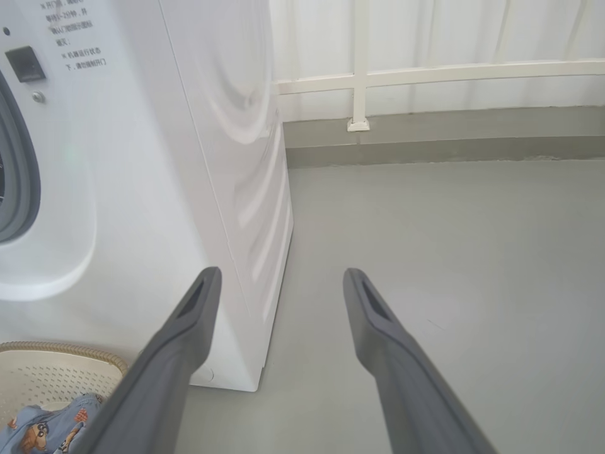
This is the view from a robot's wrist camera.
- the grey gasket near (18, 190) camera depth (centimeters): 27.3
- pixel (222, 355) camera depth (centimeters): 38.2
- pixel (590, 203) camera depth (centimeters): 79.8
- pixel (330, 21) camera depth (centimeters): 104.1
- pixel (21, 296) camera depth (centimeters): 35.7
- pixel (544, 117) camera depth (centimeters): 107.8
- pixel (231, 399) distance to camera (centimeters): 45.9
